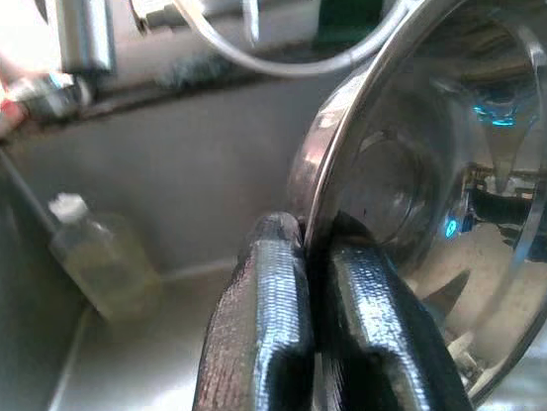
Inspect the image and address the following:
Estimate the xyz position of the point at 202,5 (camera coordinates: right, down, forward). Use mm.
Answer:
(-63, -177, 343)

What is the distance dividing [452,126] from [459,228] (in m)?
0.045

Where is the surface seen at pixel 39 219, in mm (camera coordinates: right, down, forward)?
(-251, 15, 420)

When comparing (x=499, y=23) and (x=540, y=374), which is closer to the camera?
(x=499, y=23)

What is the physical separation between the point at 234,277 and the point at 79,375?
420 millimetres

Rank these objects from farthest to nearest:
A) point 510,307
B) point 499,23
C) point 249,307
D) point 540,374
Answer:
point 540,374 > point 510,307 > point 499,23 > point 249,307

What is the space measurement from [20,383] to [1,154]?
21.6 centimetres

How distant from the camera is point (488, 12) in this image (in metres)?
0.116

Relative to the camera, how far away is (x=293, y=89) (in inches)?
14.94

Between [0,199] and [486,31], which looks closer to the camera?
[486,31]

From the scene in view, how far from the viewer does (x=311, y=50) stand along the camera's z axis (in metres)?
0.387

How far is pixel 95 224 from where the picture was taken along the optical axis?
0.390 metres

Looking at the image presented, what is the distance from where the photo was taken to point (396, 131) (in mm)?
143

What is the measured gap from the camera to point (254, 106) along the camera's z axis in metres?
0.386

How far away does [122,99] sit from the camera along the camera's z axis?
0.392 metres

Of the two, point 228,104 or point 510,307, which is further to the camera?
point 228,104

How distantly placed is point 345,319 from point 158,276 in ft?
1.442

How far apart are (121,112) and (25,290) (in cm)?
19.6

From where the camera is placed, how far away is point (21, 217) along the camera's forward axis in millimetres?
398

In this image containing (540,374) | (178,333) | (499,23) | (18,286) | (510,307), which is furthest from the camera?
(178,333)

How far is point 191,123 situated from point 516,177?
11.81 inches

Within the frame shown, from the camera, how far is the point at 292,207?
0.297 ft

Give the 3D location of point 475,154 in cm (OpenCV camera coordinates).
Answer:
(8.3, -2.1, 16.0)
